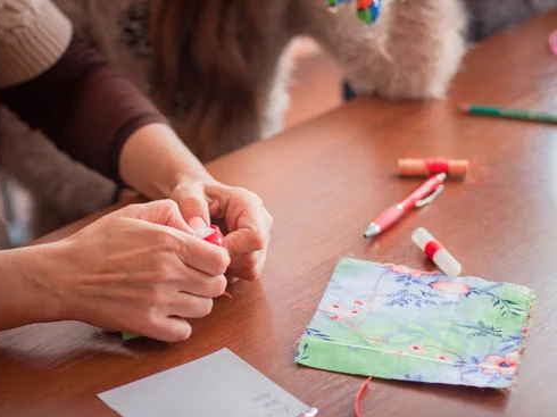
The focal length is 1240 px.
**Question:** How wide should I open the fingers to get around the red and white pen at column 407, row 205? Round it.
**Answer:** Around 1 centimeter across.

**Question:** From where this photo was taken, how far away is the red and white pen at column 407, row 205? Round it.
**Answer:** Maybe 117 centimeters.

**Question:** I need to know which is larger in reality, the floral fabric square or the thread spool at column 432, row 167.
**Answer:** Probably the floral fabric square.

**Question:** The floral fabric square vs the thread spool at column 432, row 167, which is nearer the lens?
**Answer:** The floral fabric square, by the look of it.

